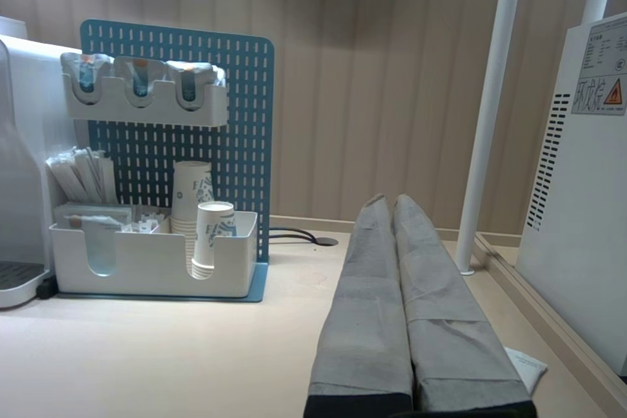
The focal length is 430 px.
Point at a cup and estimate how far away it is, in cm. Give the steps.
Pixel: (215, 217)
Endpoints: (197, 232), (235, 235)
Apparent size = √((235 - 197)² + (235 - 232)²) = 38 px
Real size ≈ 5.4 cm
Depth = focal length × real size / apparent size = 430 × 5.4 / 38 = 61.1 cm
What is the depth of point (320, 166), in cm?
99.2
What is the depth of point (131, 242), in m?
0.603
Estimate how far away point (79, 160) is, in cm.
61.0
